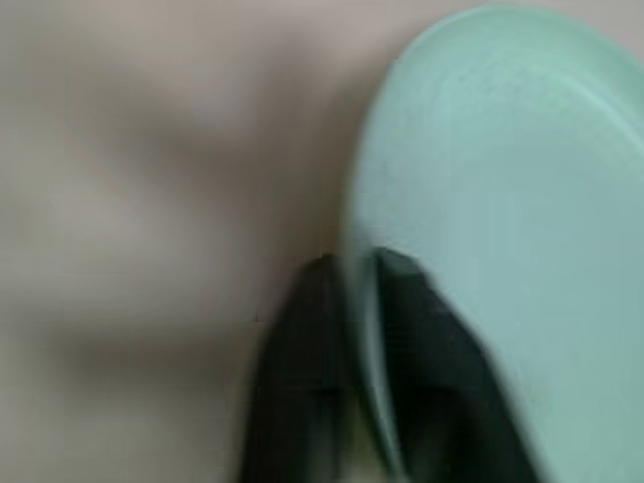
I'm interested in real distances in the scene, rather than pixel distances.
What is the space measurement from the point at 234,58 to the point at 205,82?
0.039 ft

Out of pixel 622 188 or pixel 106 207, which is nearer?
pixel 106 207

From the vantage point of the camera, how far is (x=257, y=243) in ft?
0.339

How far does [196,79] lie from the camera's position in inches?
4.24

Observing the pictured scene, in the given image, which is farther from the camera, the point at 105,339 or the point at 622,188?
the point at 622,188

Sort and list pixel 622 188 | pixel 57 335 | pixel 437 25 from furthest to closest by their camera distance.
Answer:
pixel 622 188 → pixel 437 25 → pixel 57 335

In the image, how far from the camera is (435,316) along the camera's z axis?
0.070 metres

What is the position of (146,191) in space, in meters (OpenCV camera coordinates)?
(-0.042, -0.012, 0.097)

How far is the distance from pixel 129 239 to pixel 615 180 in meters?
0.189

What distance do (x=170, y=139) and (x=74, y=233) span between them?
0.033m

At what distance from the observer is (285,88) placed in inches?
4.59

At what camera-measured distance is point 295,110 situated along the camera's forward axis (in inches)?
4.57

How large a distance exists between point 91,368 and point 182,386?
1.9 cm

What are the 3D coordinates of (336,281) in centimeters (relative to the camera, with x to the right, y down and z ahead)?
(0.4, 0.8, 7.9)

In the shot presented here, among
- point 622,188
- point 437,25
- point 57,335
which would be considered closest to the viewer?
point 57,335

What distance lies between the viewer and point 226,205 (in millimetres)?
103

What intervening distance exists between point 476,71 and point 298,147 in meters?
0.071

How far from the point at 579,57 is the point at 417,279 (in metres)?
0.138

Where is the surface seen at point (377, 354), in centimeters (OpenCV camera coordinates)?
(1.2, 2.2, 7.6)

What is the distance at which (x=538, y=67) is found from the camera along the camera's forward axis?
15.0cm

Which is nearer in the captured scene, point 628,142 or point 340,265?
point 340,265

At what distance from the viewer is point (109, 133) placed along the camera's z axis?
96 mm

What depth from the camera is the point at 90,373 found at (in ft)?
0.270
